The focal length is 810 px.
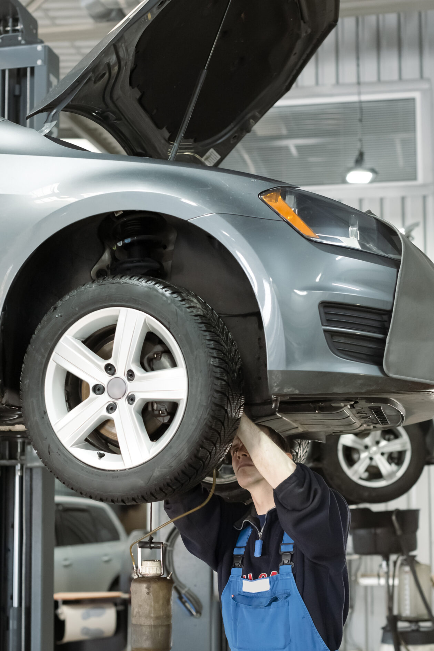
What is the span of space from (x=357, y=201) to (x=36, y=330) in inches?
277

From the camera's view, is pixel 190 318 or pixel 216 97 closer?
pixel 190 318

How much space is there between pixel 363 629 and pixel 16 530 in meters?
5.28

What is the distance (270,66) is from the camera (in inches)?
112

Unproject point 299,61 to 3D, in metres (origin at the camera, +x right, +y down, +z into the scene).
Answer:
(0.28, -0.91, 2.84)

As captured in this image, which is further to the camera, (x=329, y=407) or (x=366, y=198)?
(x=366, y=198)

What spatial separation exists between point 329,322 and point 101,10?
5.90 m

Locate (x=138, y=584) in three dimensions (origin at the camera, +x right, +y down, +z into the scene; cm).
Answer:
(-22, 74, 231)

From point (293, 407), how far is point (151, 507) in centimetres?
58

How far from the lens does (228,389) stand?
6.35 ft

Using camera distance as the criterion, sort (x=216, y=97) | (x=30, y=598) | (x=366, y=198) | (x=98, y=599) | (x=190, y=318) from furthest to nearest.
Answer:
1. (x=366, y=198)
2. (x=98, y=599)
3. (x=30, y=598)
4. (x=216, y=97)
5. (x=190, y=318)

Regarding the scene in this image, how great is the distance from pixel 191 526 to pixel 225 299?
2.74 feet

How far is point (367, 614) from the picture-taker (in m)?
7.73

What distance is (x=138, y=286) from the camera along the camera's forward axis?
2.01 meters

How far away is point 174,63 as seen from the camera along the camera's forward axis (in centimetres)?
259

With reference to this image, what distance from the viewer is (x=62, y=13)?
8.82m

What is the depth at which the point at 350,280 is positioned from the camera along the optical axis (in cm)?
201

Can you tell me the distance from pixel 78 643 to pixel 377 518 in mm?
4033

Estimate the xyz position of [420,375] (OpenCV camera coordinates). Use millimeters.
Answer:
(498, 123, 1996)

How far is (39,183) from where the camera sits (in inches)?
84.7

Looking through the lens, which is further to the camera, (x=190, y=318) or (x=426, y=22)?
(x=426, y=22)

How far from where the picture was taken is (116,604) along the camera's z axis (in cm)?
738

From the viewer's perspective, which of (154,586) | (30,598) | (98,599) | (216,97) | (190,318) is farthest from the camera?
(98,599)
